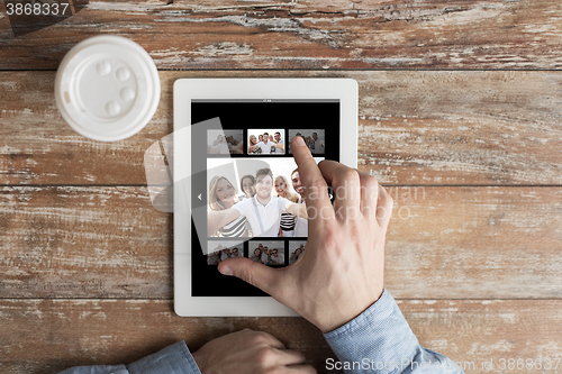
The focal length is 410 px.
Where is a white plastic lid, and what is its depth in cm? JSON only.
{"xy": [107, 88], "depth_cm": 36.2}
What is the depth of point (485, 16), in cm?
40.4
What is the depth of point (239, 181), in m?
0.40
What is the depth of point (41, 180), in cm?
40.7
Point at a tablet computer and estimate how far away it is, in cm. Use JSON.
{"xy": [243, 175], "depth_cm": 39.8}
